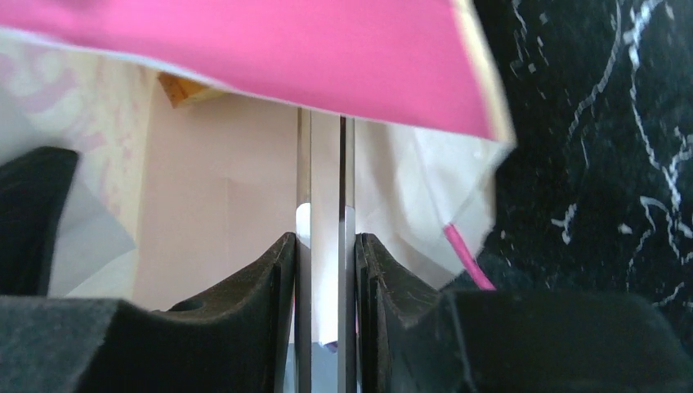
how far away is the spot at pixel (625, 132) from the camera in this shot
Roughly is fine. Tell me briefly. About 11 cm.
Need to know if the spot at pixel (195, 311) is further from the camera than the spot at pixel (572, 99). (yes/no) no
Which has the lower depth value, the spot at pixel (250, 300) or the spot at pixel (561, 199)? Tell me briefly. The spot at pixel (250, 300), I think.
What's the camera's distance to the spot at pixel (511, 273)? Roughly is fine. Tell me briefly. About 16 cm from the camera.
